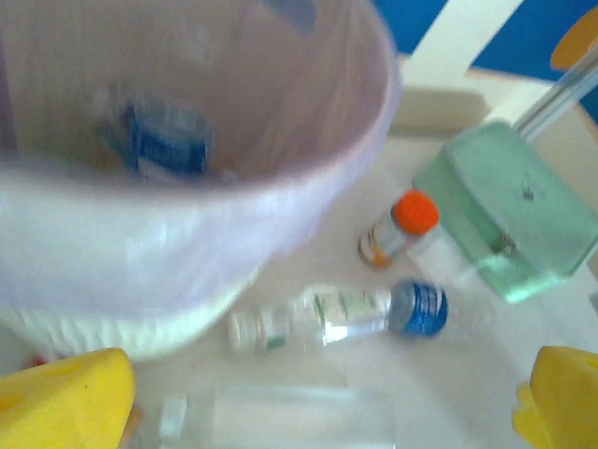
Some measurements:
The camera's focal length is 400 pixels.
If this photo were flipped left-to-right, would the blue-capped bottle at (x=345, y=313) appear to the right or left of the blue-labelled bottle at (x=153, y=145)? Answer in JSON.
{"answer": "left"}
Seen from the camera, does reaching the blue-labelled bottle at (x=153, y=145) from its left put the hand between the blue-capped bottle at (x=345, y=313) and the blue-labelled bottle at (x=153, y=145)? Answer in JSON.
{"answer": "no"}
